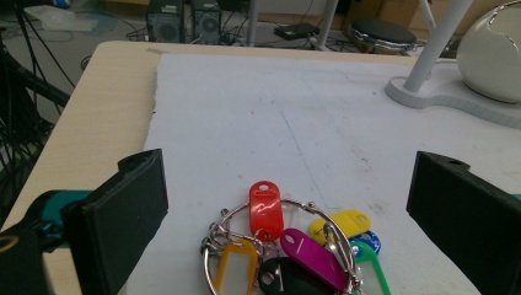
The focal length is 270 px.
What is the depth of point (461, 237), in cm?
7.3
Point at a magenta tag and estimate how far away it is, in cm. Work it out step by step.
Location: (302, 248)
Edge pixels: (282, 234), (348, 281)
Apparent size = sqrt((348 - 282)^2 + (281 - 234)^2) = 81 px
Actual size: about 4.4 cm
Depth = focal length * actual size / apparent size = 270 * 4.4 / 81 = 14.7 cm
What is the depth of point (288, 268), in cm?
15.2
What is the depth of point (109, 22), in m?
2.069
